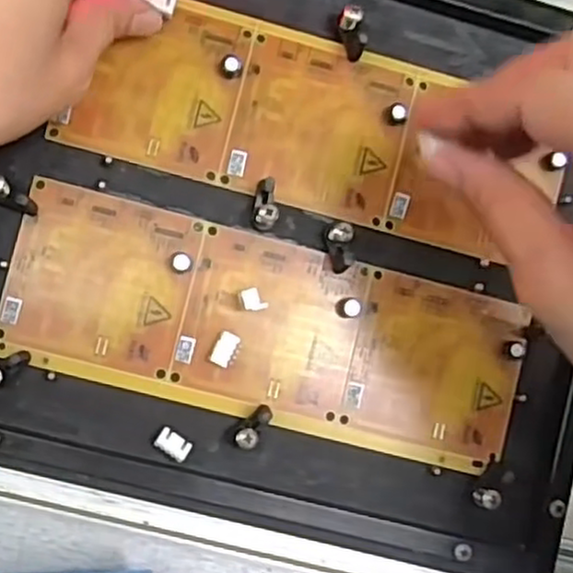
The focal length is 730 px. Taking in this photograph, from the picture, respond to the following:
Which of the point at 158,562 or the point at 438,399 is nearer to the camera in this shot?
the point at 158,562

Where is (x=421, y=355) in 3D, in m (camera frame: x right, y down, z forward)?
(0.055, 0.029, 0.310)

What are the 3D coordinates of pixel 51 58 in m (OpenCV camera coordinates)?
(-0.076, -0.074, 0.229)

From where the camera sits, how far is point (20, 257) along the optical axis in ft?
0.912

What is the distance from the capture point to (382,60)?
1.031 ft

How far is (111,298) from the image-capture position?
0.933 ft

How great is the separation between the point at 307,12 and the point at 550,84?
0.128 meters

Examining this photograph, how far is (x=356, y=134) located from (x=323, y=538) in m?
0.167

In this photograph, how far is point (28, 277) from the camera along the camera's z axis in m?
0.278

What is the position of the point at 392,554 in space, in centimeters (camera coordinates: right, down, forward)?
(4.3, 10.9, 29.9)

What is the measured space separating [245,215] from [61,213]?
75 mm

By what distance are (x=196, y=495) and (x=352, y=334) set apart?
0.091 meters

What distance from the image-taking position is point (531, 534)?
0.308m

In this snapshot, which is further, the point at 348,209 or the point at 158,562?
the point at 348,209

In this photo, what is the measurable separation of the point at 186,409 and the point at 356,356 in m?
0.073

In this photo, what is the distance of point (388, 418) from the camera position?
0.305m

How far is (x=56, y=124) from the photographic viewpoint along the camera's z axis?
284 millimetres

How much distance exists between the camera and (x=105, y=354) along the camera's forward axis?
0.282 metres

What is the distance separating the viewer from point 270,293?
0.978 feet

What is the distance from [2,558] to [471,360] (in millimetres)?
204
